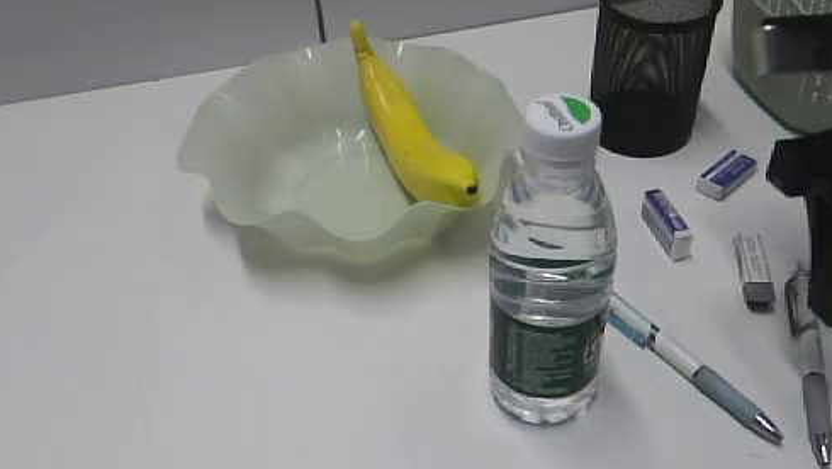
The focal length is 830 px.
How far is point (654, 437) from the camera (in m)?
0.431
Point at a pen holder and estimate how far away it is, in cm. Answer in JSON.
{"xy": [656, 58], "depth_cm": 54.6}
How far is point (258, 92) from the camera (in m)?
0.573
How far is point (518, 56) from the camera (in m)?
0.694
